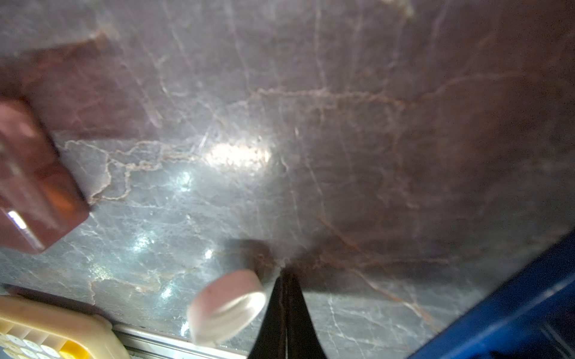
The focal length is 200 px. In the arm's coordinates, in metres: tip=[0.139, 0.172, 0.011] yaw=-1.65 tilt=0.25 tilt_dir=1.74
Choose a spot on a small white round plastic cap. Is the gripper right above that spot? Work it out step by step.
Small white round plastic cap: at (226, 305)
Where the gripper would land: (283, 282)
Gap right in the picture ≈ -0.020 m
Gap up in the picture ≈ 0.007 m (measured parallel to the ground, though from here the point appears below the landing spot)
Picture right, in the arm's axes = (cos(yaw), sin(yaw)) = (cos(-1.65), sin(-1.65)) = (-0.079, -0.997)
Picture up, in the arm's axes = (-sin(yaw), cos(yaw)) = (0.997, -0.079)
Move = gap right * picture right + gap up * picture up = -0.020 * (-0.079, -0.997) + 0.007 * (0.997, -0.079) = (0.009, 0.019) m
New position = tip + move = (0.139, 0.172) + (0.009, 0.019) = (0.148, 0.191) m
Distance to move = sqrt(0.009^2 + 0.019^2) = 0.021 m
Lined up (within 0.02 m)? 0.021 >= 0.02, so no
